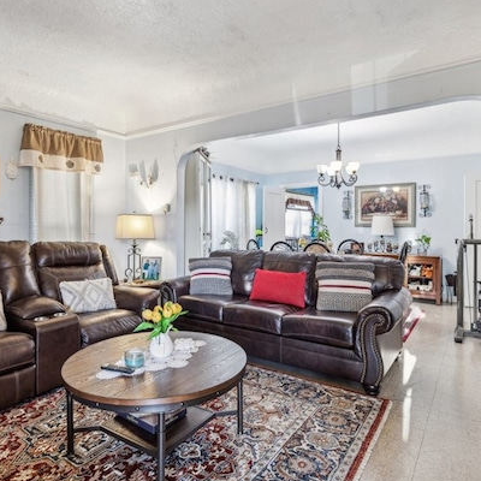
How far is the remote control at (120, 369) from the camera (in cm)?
194.0
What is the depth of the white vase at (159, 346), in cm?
213.9
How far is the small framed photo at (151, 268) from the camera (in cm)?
462.9
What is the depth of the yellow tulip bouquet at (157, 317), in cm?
212.3
